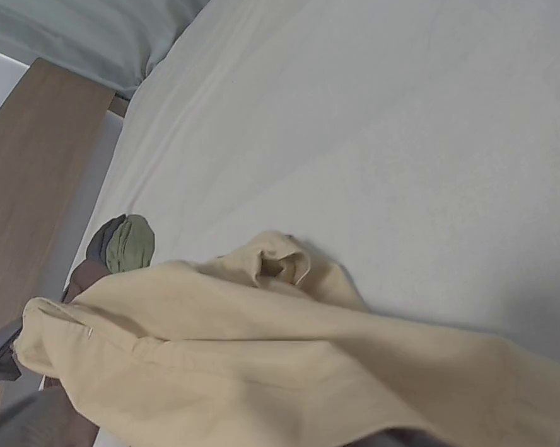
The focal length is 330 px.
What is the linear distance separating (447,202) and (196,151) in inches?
15.54

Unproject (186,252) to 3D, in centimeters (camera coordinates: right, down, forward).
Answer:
(-11.4, 3.6, 39.4)

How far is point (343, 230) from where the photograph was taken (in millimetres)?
241

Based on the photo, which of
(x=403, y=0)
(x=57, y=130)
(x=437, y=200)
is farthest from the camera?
(x=57, y=130)

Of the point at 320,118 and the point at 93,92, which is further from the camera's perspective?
the point at 93,92

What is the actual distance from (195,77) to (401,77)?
55.0 cm

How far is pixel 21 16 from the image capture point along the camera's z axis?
878 mm

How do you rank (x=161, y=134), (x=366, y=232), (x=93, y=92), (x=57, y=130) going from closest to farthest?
(x=366, y=232)
(x=161, y=134)
(x=57, y=130)
(x=93, y=92)

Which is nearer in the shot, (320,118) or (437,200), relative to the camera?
(437,200)

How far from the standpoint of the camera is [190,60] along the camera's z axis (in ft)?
2.564

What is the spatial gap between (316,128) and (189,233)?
208 mm

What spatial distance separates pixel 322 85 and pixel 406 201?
168mm

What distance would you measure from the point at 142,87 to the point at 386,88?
1.231 m

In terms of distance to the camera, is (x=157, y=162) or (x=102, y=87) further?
(x=102, y=87)

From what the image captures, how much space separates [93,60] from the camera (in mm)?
1125

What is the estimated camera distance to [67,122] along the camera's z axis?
3.455 ft

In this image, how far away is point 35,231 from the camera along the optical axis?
33.13 inches

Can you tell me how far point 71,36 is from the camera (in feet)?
3.332

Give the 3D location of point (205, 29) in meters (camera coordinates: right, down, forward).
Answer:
(-0.186, -0.554, 0.832)

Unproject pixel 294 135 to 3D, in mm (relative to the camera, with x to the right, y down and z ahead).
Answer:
(16, -87, 326)

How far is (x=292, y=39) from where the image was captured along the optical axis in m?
0.405

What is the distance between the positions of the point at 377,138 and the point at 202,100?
0.417 meters

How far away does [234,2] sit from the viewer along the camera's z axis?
0.717 metres
